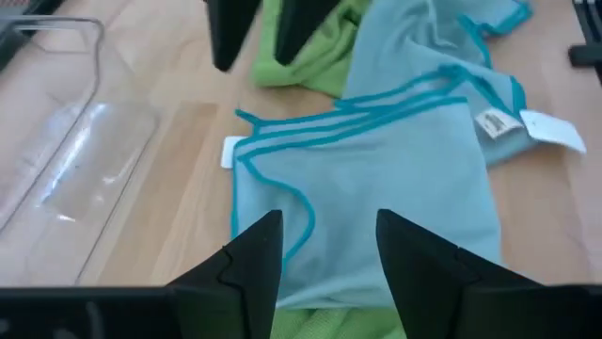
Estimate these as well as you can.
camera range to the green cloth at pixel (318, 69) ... 12.6 inches.
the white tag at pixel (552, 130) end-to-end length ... 1.9 inches.
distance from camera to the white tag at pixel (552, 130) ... 9.6 inches.
